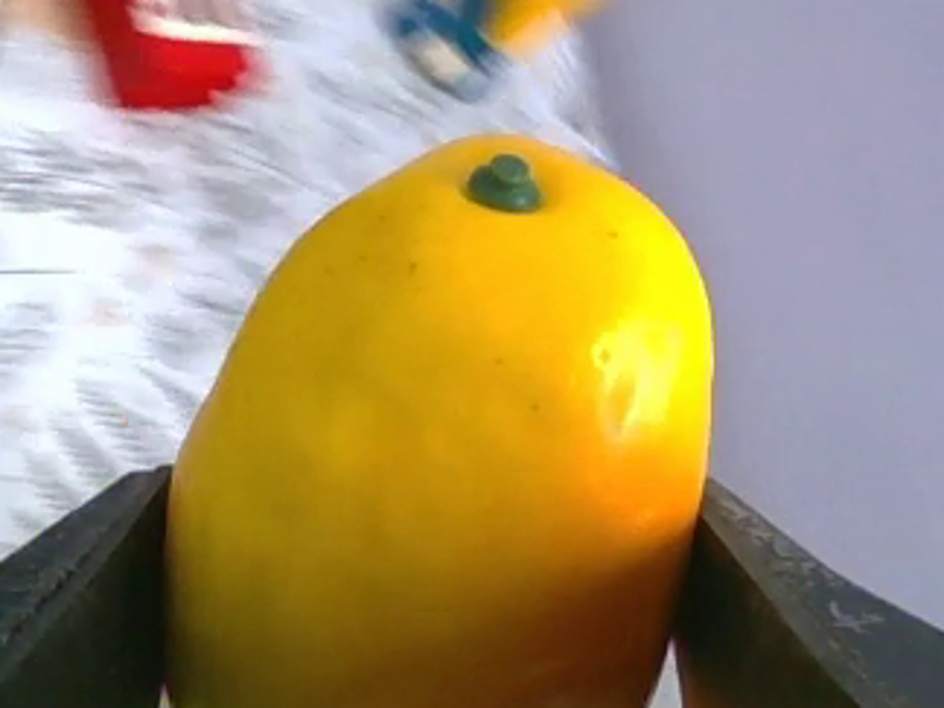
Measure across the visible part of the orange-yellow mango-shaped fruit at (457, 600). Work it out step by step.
True size ~ 5.2 cm
Opposite edges: (169, 532), (665, 649)
Size in the image = sqrt((665 - 169)**2 + (649 - 532)**2) = 510 px
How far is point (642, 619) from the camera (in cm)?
12.4
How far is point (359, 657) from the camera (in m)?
0.117
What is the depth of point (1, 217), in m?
0.431
